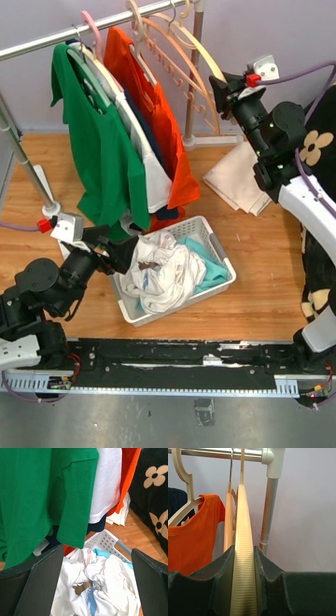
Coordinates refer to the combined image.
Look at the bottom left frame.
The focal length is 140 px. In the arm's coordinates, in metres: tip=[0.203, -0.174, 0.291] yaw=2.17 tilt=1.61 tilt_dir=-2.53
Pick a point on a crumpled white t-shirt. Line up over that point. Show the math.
Crumpled white t-shirt: pixel (99, 584)
Spot straight below the gripper: (69, 600)
Offset right in the picture ≈ 0.060 m
Offset up in the picture ≈ 0.036 m
Picture right, in the arm's axes = (cos(yaw), sin(yaw)) = (cos(2.17), sin(2.17)) = (-0.564, 0.826)
Picture up, in the arm's axes = (-sin(yaw), cos(yaw)) = (-0.826, -0.564)
Move = offset right · picture right + offset up · picture up = 0.060 · (-0.564, 0.826) + 0.036 · (-0.826, -0.564) = (-0.064, 0.029) m
New position = tip + move = (0.203, -0.174) + (-0.064, 0.029) = (0.139, -0.145) m
Distance to move = √((-0.064)² + 0.029²) = 0.070 m
Lined up to begin with (within 0.02 m)? 0.070 ≥ 0.02, so no
